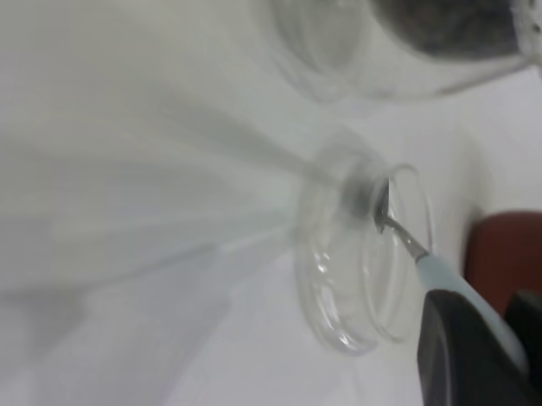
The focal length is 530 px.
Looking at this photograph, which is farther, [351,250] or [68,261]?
[351,250]

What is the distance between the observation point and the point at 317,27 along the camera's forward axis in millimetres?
203

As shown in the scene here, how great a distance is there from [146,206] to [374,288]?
142mm

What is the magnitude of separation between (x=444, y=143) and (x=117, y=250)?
25.7cm

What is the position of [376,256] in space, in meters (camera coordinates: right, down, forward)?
(0.050, 0.026, 0.248)

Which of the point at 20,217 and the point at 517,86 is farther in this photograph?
the point at 517,86

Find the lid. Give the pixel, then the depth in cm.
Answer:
[341,282], 22.0 cm

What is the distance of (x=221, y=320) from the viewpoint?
15.9 cm

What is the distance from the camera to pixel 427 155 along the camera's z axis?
308mm

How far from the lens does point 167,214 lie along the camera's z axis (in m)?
0.14

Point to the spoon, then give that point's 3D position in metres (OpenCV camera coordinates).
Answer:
(402,238), at (0.068, 0.019, 0.275)

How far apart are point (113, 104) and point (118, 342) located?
5.7 centimetres

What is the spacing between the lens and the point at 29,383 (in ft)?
0.36

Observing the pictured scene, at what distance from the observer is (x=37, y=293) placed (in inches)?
4.43

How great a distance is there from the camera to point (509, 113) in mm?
497

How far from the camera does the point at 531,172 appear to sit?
1.920 feet

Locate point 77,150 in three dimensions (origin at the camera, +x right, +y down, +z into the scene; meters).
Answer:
(-0.043, -0.012, 0.120)

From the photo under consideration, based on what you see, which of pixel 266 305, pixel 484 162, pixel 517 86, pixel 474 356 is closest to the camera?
pixel 474 356

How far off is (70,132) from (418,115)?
0.723 ft
